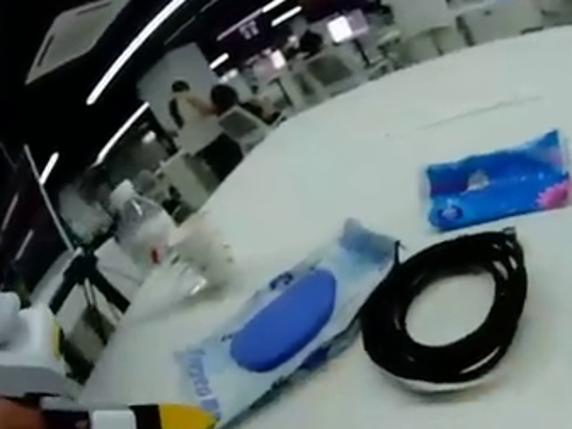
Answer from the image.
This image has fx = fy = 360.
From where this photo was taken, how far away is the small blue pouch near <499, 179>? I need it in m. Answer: ~0.272 meters
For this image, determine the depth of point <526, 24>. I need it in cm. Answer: ~232.4 centimeters
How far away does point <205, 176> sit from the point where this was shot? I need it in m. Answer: ~3.967 meters
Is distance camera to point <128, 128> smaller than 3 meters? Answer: no
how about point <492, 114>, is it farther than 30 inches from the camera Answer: no
